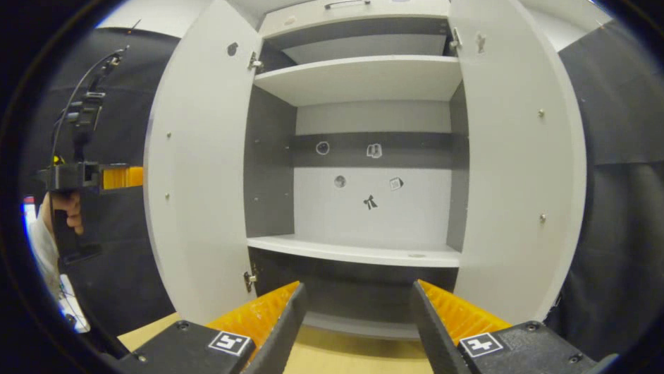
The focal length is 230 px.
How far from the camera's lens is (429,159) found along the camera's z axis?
0.60 m

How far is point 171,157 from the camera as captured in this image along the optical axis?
317mm

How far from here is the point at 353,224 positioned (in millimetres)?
689

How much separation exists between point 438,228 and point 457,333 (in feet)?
1.95

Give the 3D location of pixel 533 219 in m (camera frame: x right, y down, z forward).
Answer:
(0.166, 0.028, 0.130)

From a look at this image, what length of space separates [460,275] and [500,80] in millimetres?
356

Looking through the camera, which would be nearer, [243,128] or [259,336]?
[259,336]

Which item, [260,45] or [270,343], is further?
[260,45]

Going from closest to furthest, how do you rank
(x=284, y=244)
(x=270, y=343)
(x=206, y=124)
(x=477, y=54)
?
(x=270, y=343) < (x=477, y=54) < (x=206, y=124) < (x=284, y=244)

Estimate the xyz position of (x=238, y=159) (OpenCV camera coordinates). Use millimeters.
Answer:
(-212, -72, 477)

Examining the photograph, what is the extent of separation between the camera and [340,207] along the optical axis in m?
0.70

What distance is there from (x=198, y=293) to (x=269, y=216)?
0.31 m

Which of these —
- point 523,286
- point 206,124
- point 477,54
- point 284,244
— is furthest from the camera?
point 284,244

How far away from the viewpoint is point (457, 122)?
47.9 cm

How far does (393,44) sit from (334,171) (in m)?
0.47

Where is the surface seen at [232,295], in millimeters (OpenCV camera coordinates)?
(-243, 280, 438)

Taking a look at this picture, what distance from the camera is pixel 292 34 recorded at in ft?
1.49

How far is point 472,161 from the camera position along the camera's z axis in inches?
12.45

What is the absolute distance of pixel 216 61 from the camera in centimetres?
36.0

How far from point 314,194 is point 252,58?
1.629ft

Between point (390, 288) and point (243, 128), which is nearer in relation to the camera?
point (243, 128)

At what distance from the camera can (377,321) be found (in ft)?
1.68

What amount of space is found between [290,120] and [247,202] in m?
0.34
